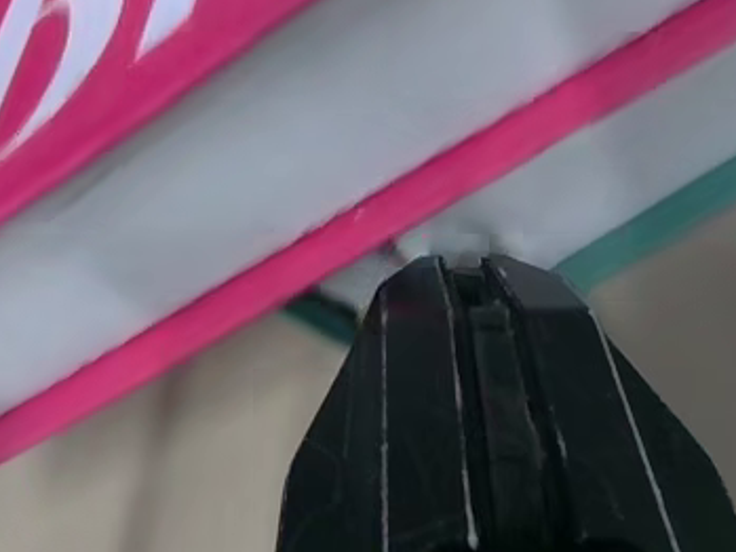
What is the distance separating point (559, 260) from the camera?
10.9 cm

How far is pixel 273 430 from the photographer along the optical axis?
0.135 metres

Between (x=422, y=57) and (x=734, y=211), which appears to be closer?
(x=422, y=57)

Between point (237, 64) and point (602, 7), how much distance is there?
3.4 cm

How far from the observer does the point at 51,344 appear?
0.340ft

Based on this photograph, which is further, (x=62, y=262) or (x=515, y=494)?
(x=62, y=262)

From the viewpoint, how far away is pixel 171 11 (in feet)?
0.265

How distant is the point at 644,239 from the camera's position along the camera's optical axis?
0.103m

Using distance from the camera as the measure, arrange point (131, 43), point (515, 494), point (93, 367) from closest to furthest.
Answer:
point (515, 494) → point (131, 43) → point (93, 367)

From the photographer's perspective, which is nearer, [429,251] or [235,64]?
[235,64]

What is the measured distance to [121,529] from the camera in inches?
5.63

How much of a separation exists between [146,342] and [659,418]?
0.064 m

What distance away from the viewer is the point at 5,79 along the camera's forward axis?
0.097m

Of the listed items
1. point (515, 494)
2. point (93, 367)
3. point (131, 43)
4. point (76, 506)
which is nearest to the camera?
point (515, 494)

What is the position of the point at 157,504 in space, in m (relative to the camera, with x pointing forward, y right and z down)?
(0.141, -0.035, 0.038)

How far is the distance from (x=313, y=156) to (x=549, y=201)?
3.1 cm

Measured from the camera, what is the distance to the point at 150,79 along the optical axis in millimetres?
77

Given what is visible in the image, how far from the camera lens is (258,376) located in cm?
14.1

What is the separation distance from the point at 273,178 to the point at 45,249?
0.026 meters

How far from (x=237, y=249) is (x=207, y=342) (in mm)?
13

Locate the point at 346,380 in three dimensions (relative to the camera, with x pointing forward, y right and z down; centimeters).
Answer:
(7.4, -0.2, 0.9)

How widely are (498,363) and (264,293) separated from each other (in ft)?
0.106

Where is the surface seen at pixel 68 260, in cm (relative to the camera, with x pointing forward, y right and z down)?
(9.1, -3.3, -0.2)
